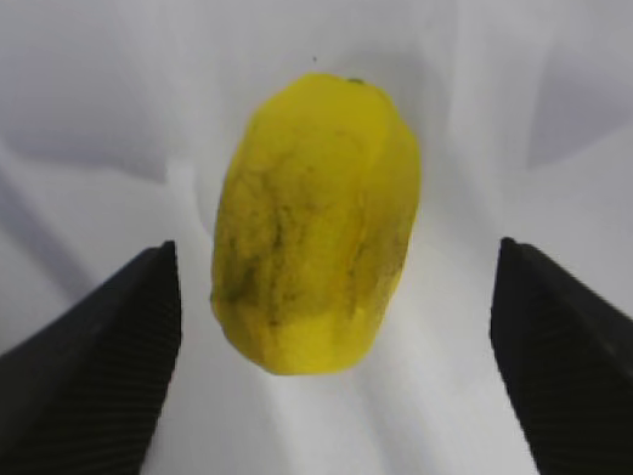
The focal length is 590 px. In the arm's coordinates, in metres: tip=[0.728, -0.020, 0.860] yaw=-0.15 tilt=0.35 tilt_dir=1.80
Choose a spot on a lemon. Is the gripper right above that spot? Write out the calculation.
Lemon: at (315, 224)
Where the gripper would land: (333, 286)
Offset right in the image ≈ -0.003 m
Offset up in the image ≈ 0.015 m
Image right, in the arm's axes = (cos(yaw), sin(yaw)) = (cos(-0.15), sin(-0.15)) = (0.989, -0.149)
Image up, in the arm's axes = (-sin(yaw), cos(yaw)) = (0.149, 0.989)
Move = offset right × image right + offset up × image up = -0.003 × (0.989, -0.149) + 0.015 × (0.149, 0.989) = (-0.001, 0.015) m
New position = tip + move = (0.728, -0.020) + (-0.001, 0.015) = (0.727, -0.005) m
Distance to move = √((-0.001)² + 0.015²) = 0.015 m
Lined up (within 0.02 m)? 0.015 < 0.02, so yes
